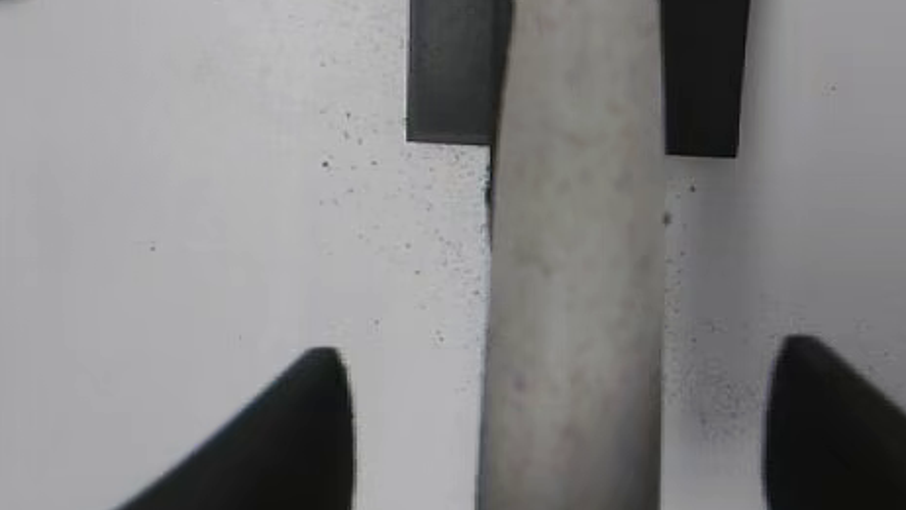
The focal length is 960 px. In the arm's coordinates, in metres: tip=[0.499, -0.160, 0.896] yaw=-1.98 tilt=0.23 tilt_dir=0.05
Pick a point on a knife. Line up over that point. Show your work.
Knife: at (571, 277)
Going straight down, the gripper lands at: (565, 420)
Offset right in the image ≈ 0.003 m
Offset up in the image ≈ 0.026 m
Image right, in the arm's axes = (cos(yaw), sin(yaw)) = (cos(-1.98), sin(-1.98)) = (-0.398, -0.917)
Image up, in the arm's axes = (-sin(yaw), cos(yaw)) = (0.917, -0.398)
Move = offset right × image right + offset up × image up = 0.003 × (-0.398, -0.917) + 0.026 × (0.917, -0.398) = (0.023, -0.013) m
Goal = tip + move = (0.499, -0.160) + (0.023, -0.013) = (0.522, -0.173) m
Distance to move = √(0.023² + (-0.013)²) = 0.026 m
Lined up to begin with (within 0.02 m)? 0.026 ≥ 0.02, so no
